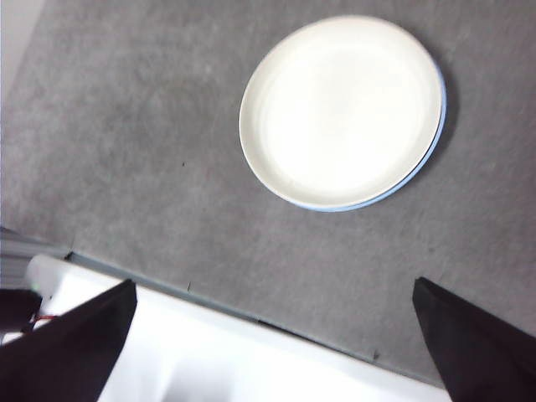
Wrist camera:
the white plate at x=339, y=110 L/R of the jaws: right
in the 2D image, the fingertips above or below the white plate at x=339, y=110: below
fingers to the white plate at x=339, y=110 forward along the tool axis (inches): 12
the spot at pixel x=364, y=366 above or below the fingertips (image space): below
